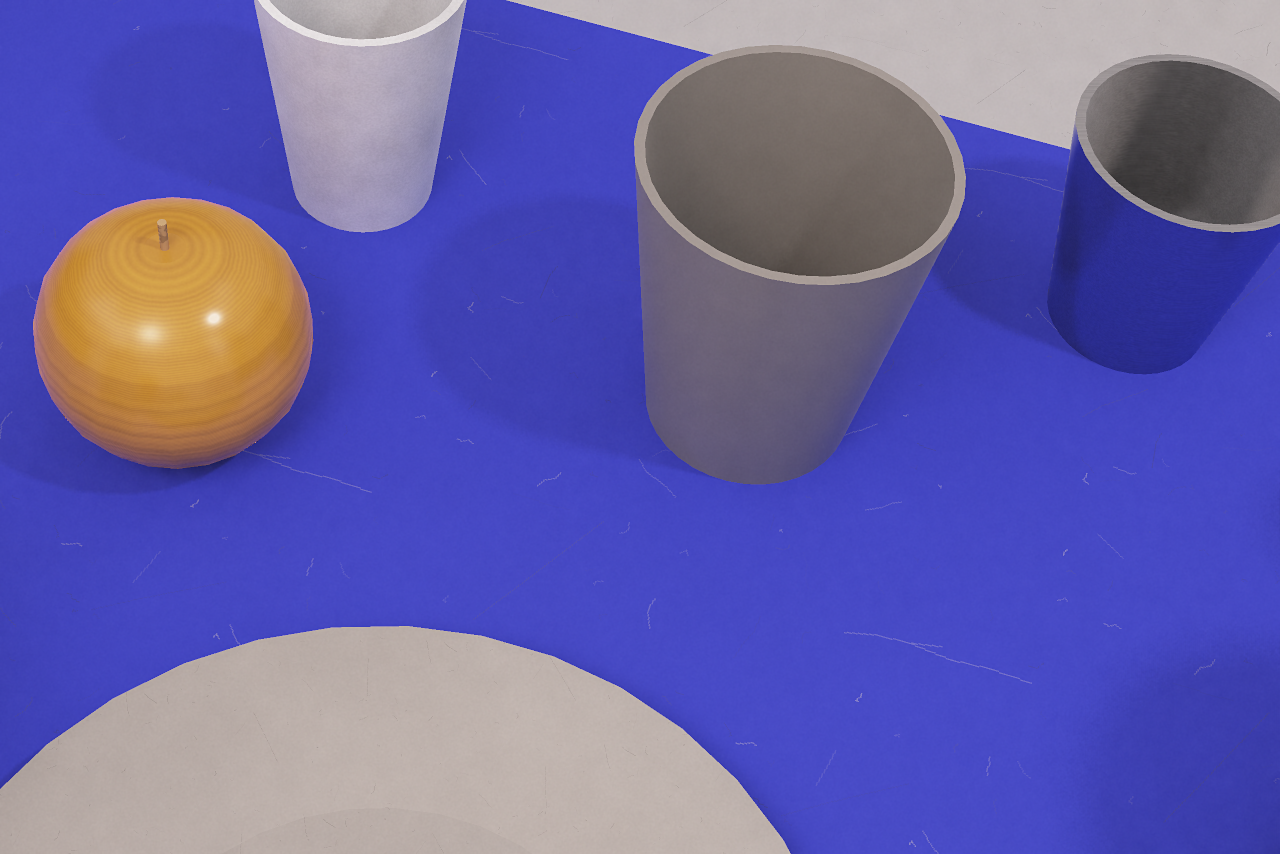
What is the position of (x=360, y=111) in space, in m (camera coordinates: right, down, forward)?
(-0.085, -0.096, 0.636)

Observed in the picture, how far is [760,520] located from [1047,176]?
0.188 metres

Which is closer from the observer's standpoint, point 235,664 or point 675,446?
point 235,664

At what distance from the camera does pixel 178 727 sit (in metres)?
0.557

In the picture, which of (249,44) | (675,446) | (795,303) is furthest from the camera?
(249,44)

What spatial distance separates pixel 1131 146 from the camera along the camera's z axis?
678 millimetres

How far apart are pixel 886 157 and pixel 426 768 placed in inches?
8.61

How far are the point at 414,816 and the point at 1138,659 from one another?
0.217m

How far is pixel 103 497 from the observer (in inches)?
24.19

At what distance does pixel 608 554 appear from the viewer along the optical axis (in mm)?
619

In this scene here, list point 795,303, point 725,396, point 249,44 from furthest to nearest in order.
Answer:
point 249,44
point 725,396
point 795,303

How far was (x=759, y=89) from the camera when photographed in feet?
1.998

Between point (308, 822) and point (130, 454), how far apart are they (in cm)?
11.9

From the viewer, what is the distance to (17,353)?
0.644m

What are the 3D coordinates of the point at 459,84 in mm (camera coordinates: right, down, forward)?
(-63, -120, 735)

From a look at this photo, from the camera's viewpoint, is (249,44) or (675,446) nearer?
(675,446)

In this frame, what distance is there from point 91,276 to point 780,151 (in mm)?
203

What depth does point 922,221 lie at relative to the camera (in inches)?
23.61

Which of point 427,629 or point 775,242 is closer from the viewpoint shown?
point 427,629

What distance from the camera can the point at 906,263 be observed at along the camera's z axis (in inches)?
21.85

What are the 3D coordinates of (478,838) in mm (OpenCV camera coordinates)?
(-43, 109, 555)

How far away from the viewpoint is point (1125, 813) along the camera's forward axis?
58.3 cm

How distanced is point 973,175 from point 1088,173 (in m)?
0.105
